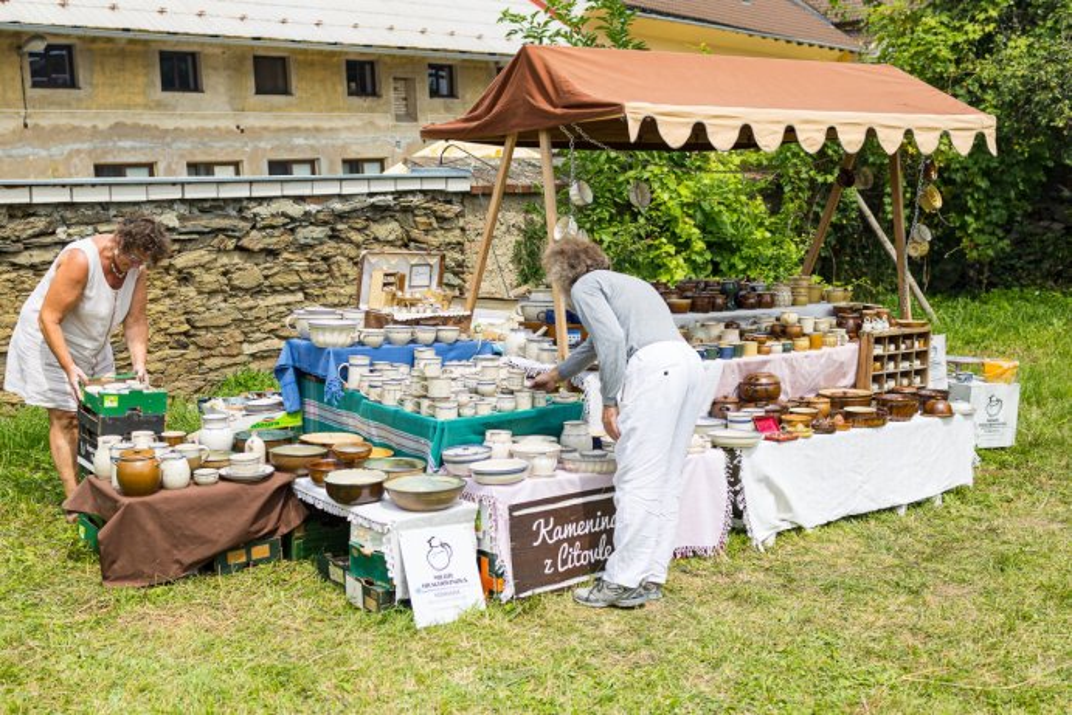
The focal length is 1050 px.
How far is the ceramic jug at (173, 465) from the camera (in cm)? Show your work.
Opposite edges: (174, 447), (174, 489)
Physical size ≈ 18.8 cm
Size in the image = 489 − 447 = 42 px
Depth = focal length × physical size ÷ size in the image = 1050 × 18.8 ÷ 42 = 470.0 cm
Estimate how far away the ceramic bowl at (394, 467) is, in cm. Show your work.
Opposite edges: (364, 467), (424, 463)
Physical size ≈ 27.6 cm
Size in the image = √((424 − 364)² + (467 − 463)²) = 60 px
Depth = focal length × physical size ÷ size in the image = 1050 × 27.6 ÷ 60 = 483.0 cm
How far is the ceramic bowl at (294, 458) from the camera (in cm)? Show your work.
Opposite edges: (268, 456), (327, 456)
Physical size ≈ 28.0 cm
Size in the image = 327 − 268 = 59 px
Depth = focal length × physical size ÷ size in the image = 1050 × 28.0 ÷ 59 = 498.3 cm
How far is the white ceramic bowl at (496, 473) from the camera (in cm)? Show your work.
Opposite edges: (470, 472), (529, 470)
Physical size ≈ 25.5 cm
Size in the image = √((529 − 470)² + (472 − 470)²) = 59 px
Depth = focal length × physical size ÷ size in the image = 1050 × 25.5 ÷ 59 = 453.8 cm
